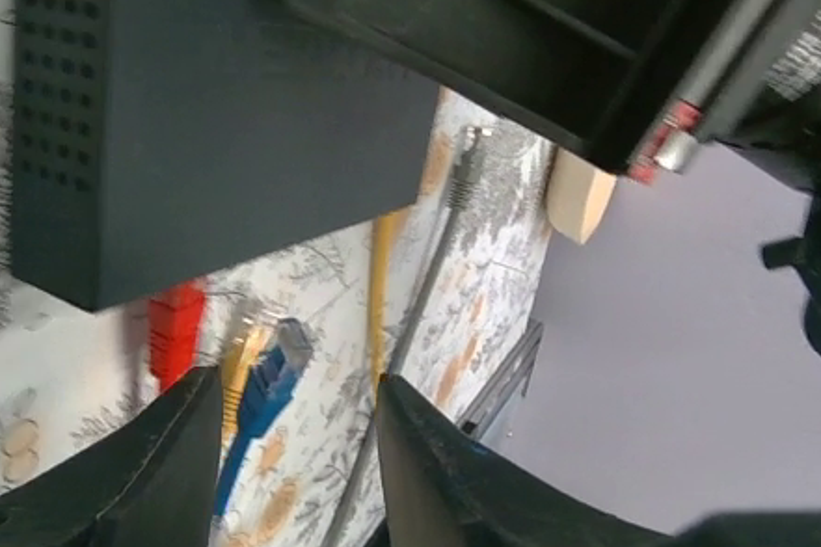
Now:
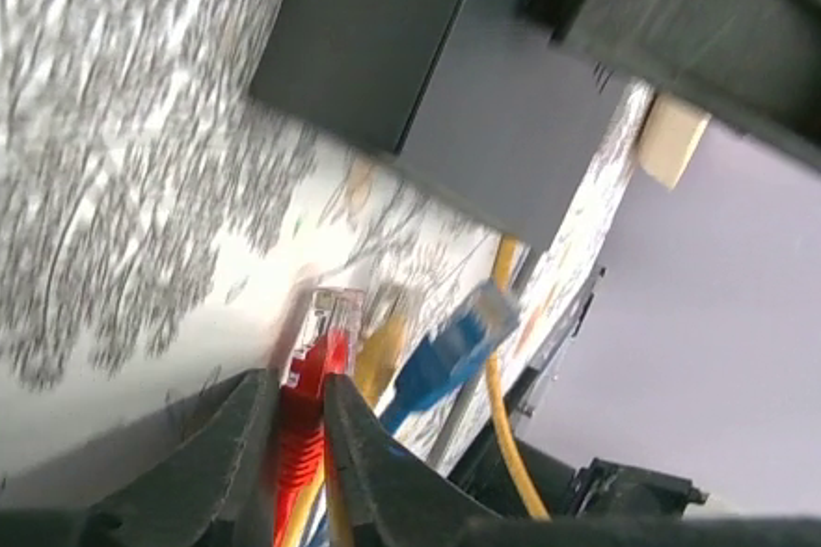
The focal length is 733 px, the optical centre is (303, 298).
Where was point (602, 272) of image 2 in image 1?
[540, 328]
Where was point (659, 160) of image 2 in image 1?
[565, 217]
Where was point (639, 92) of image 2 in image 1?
[527, 154]
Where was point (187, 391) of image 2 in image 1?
[0, 406]
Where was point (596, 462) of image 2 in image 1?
hidden
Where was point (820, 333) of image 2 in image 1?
[748, 372]
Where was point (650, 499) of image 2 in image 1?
hidden
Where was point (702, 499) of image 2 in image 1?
hidden
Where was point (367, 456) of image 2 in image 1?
on the gripper
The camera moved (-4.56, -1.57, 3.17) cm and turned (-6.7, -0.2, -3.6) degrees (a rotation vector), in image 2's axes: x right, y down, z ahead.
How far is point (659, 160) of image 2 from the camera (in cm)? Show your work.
Same point in image 1: (565, 217)
Lens distortion: small
Corrected for the turn = (565, 217) rotated by (6.7, 0.2, 3.6) degrees = (580, 146)
Shift in x = 580 - 659 = -79 px
Pixels from centre = 580 - 303 = 277 px
Depth = (focal length * move right - pixels from centre * move ahead) / shift = (733 * (-4.56) - 277 * 3.17) / (-79) = (-3342.48 - 878.09) / (-79) = -4220.57 / (-79) = 53.4 cm
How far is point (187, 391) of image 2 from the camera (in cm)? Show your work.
Same point in image 1: (0, 406)
Lens distortion: small
Corrected for the turn = (0, 406) rotated by (6.7, 0.2, 3.6) degrees = (2, 301)
Shift in x = 2 - 187 = -185 px
Pixels from centre = 2 - 303 = -301 px
Depth = (focal length * move right - pixels from centre * move ahead) / shift = (733 * (-4.56) - (-301) * 3.17) / (-185) = (-3342.48 - (-954.17)) / (-185) = -2388.31 / (-185) = 12.9 cm
